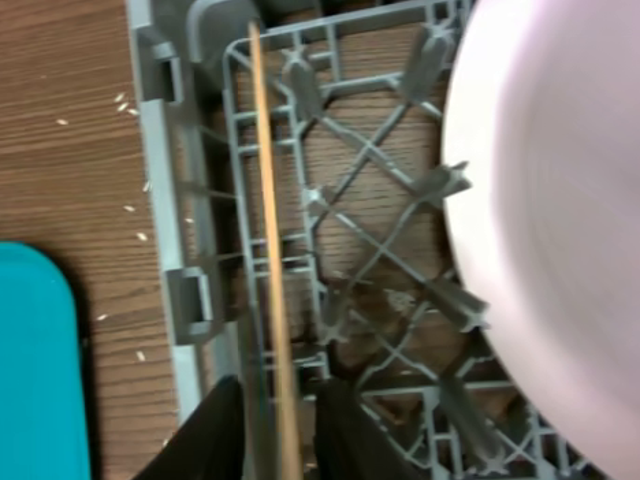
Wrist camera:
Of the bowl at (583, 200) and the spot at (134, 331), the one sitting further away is the spot at (134, 331).
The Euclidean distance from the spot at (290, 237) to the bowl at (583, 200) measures 6 inches.
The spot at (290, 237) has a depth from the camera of 10 inches.
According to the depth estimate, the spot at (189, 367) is 6 inches from the camera.
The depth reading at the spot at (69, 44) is 11 inches.
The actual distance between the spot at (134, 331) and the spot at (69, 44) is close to 7 inches.
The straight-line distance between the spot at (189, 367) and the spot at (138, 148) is 6 inches.
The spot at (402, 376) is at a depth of 10 inches.
